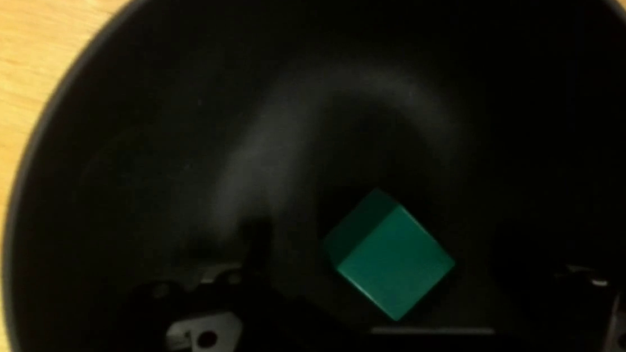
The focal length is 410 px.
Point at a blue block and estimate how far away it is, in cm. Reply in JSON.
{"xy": [396, 263], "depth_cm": 13.9}
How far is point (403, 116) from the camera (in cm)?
15.2
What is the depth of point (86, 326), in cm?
11.9
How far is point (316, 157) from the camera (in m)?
0.155
